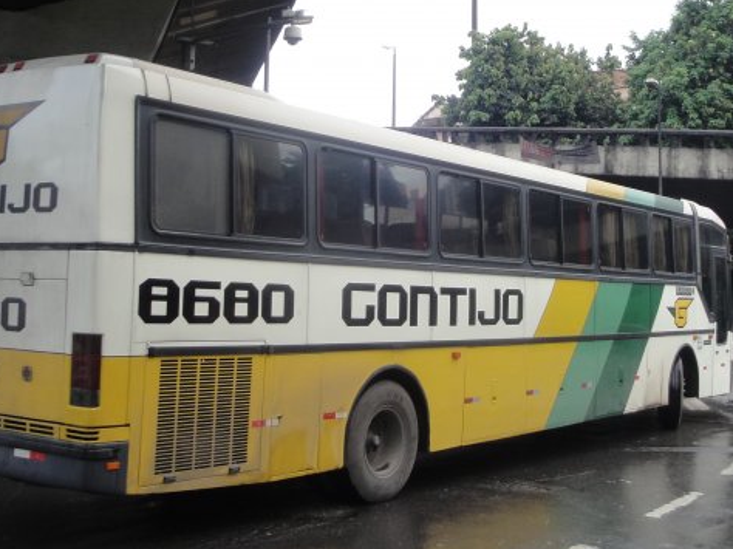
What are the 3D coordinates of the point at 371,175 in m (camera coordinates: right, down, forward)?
(0.04, -0.84, 7.57)

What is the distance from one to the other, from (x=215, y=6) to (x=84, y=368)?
14.1 meters

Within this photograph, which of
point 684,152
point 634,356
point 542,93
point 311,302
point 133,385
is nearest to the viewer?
point 133,385

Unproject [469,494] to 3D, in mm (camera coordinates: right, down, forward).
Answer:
(932, 1994, 8180)

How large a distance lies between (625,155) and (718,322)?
1808 centimetres

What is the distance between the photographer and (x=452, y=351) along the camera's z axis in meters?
8.37

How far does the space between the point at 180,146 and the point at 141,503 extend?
3252 mm

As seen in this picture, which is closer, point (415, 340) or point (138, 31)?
point (415, 340)

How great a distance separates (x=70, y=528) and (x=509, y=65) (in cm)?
3406

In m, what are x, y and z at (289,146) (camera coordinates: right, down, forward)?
(-0.59, -0.98, 6.82)

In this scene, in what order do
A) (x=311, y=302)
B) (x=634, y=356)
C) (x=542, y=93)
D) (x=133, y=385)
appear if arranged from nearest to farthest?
(x=133, y=385)
(x=311, y=302)
(x=634, y=356)
(x=542, y=93)

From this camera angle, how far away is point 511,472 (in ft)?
30.5

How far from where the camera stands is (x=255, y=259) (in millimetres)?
6457

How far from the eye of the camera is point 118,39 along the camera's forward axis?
15544mm

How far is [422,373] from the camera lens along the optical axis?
800 centimetres

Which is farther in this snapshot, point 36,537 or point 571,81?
point 571,81

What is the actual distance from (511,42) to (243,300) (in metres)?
33.9

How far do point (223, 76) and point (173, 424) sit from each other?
23.9 metres

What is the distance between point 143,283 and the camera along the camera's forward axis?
5691 mm

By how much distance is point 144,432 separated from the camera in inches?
222

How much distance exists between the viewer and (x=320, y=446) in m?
6.91

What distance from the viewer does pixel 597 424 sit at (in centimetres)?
1336
